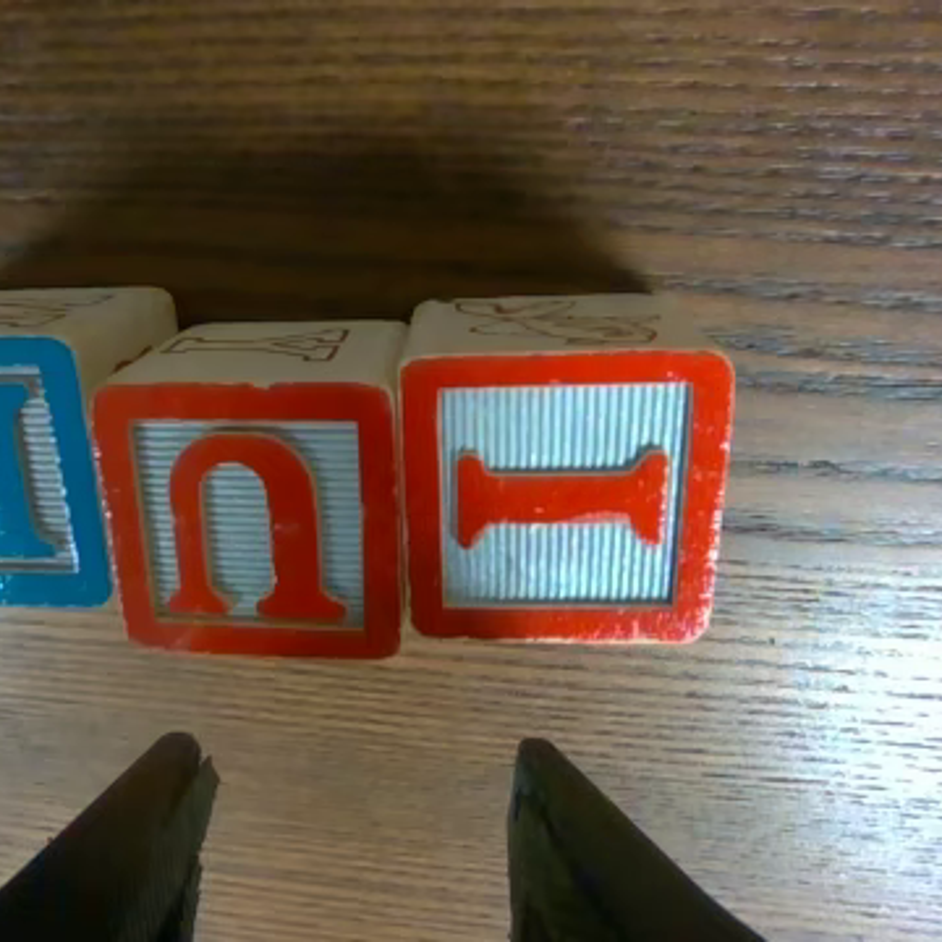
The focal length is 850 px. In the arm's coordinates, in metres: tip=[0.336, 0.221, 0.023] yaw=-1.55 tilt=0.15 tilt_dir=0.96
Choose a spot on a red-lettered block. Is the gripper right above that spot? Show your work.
Red-lettered block: pixel (563, 391)
Going straight down, the gripper lands at: (378, 635)
Gap right in the picture: about 0.020 m
Gap up in the picture: about 0.046 m
Picture right, in the arm's axes = (cos(yaw), sin(yaw)) = (cos(-1.55), sin(-1.55)) = (0.021, -1.000)
Picture up, in the arm's axes = (-sin(yaw), cos(yaw)) = (1.000, 0.021)
Move = gap right * picture right + gap up * picture up = 0.020 * (0.021, -1.000) + 0.046 * (1.000, 0.021) = (0.046, -0.019) m
Target = tip + move = (0.336, 0.221) + (0.046, -0.019) = (0.382, 0.202) m
Distance to move = sqrt(0.046^2 + (-0.019)^2) = 0.050 m
Lined up (within 0.02 m)? 0.050 >= 0.02, so no
